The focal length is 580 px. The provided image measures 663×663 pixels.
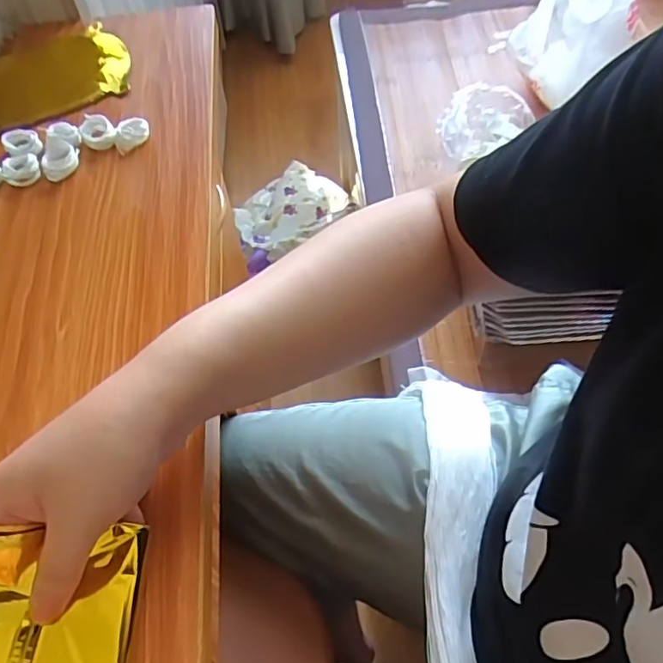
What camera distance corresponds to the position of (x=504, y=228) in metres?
0.340

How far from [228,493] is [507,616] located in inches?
11.18

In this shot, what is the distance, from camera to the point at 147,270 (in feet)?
1.340

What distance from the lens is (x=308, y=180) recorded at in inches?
57.07

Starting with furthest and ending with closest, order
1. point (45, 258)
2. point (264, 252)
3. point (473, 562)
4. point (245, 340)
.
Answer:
point (264, 252) > point (473, 562) > point (45, 258) > point (245, 340)

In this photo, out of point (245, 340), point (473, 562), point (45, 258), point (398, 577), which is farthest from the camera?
point (398, 577)

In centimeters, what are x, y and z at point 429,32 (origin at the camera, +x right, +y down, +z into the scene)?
(18.1, -55.6, 112.4)

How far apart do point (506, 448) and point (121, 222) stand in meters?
0.379

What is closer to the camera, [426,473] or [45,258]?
[45,258]

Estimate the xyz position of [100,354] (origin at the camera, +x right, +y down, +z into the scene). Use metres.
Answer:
(-0.153, 0.015, 0.378)

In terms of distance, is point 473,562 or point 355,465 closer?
point 473,562

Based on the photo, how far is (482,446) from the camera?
21.01 inches

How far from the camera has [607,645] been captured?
33.9 centimetres

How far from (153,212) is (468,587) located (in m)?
0.387

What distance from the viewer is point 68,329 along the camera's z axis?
0.391m

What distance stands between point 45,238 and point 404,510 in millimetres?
373

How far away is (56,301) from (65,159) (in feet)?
0.448

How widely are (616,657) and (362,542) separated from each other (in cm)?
24.0

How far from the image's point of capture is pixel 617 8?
0.850 meters

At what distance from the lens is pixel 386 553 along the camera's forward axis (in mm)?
524

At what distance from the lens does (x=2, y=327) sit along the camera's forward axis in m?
0.391

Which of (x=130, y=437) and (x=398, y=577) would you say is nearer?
(x=130, y=437)

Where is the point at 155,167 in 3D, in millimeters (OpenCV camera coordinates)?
(-141, -130, 464)
